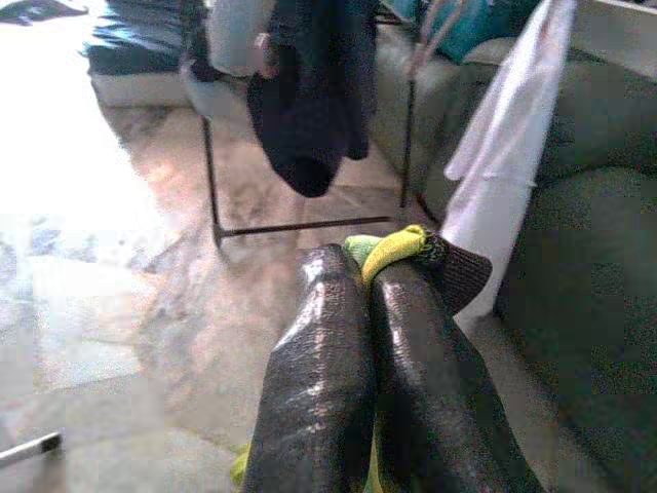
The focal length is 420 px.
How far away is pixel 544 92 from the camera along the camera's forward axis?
502 millimetres

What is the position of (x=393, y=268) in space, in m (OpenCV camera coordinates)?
(0.011, 0.005, 0.078)

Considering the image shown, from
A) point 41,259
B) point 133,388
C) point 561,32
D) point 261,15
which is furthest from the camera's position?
point 41,259

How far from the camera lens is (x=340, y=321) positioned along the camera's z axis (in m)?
0.06

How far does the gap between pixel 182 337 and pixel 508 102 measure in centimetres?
77.2

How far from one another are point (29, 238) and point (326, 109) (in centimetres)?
98.0

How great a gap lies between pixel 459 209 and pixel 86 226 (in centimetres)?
97.0

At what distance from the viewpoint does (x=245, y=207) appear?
1257mm

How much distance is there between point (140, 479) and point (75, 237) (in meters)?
0.65

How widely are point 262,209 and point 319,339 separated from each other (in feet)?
4.03

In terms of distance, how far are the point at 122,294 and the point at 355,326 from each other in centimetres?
103.2

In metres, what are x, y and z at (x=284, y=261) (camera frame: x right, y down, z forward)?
(-0.129, 0.048, 1.115)

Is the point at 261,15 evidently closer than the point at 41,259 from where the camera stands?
Yes

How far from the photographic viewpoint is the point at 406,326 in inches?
2.54

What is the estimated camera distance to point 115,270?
39.80 inches

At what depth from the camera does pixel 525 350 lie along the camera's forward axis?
938 millimetres

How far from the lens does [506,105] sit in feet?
1.79

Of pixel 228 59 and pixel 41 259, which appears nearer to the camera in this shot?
pixel 228 59

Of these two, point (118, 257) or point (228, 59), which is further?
point (118, 257)

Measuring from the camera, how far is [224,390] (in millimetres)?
836

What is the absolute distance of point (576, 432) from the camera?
86.8cm

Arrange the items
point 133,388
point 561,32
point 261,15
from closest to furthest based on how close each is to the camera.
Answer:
1. point 261,15
2. point 561,32
3. point 133,388

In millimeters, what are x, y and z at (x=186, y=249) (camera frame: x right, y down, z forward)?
(-387, 15, 1098)
